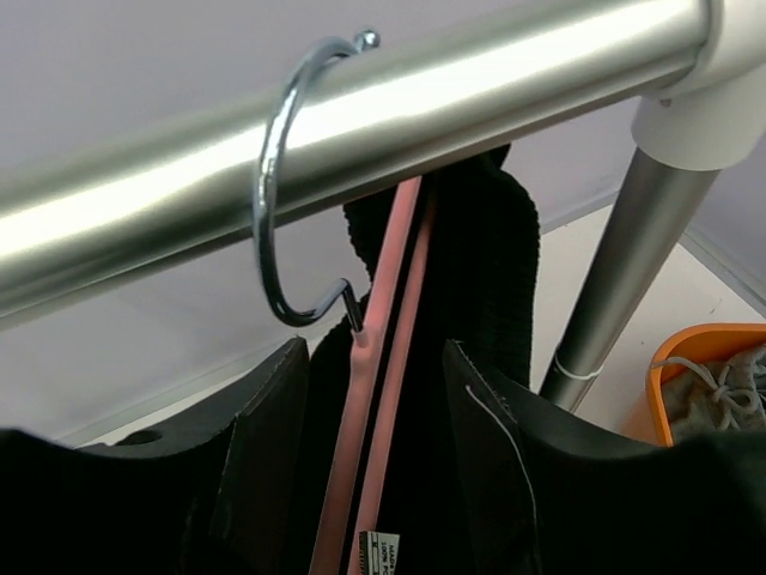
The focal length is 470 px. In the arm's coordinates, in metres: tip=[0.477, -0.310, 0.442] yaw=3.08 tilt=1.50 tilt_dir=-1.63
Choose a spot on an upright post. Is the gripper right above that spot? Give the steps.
Upright post: pixel (611, 276)
Going straight down, the gripper lands at: (378, 352)
Error right in the image ≈ 0.074 m
Error up in the image ≈ 0.019 m
Image right, in the arm's axes = (cos(yaw), sin(yaw)) = (cos(3.08), sin(3.08)) = (-0.998, 0.062)
Image up, in the arm's axes = (-sin(yaw), cos(yaw)) = (-0.062, -0.998)
Move = error right × image right + error up × image up = 0.074 × (-0.998, 0.062) + 0.019 × (-0.062, -0.998) = (-0.075, -0.014) m
Goal = tip + move = (0.477, -0.310) + (-0.075, -0.014) = (0.402, -0.324) m
Length of the move = √((-0.075)² + (-0.014)²) = 0.076 m
Lined up (within 0.02 m)? 0.076 ≥ 0.02, so no
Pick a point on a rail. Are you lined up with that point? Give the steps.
Rail: pixel (502, 78)
Going straight down, the gripper lands at: (378, 352)
Error right in the image ≈ 0.026 m
Error up in the image ≈ -0.010 m (as if seen from straight overhead; perspective puts the point's pixel above the landing spot)
Image right, in the arm's axes = (cos(yaw), sin(yaw)) = (cos(3.08), sin(3.08)) = (-0.998, 0.062)
Image up, in the arm's axes = (-sin(yaw), cos(yaw)) = (-0.062, -0.998)
Move = error right × image right + error up × image up = 0.026 × (-0.998, 0.062) + (-0.010) × (-0.062, -0.998) = (-0.025, 0.012) m
Goal = tip + move = (0.477, -0.310) + (-0.025, 0.012) = (0.452, -0.298) m
Length of the move = √((-0.025)² + 0.012²) = 0.028 m
Lined up (within 0.02 m)? 0.028 ≥ 0.02, so no
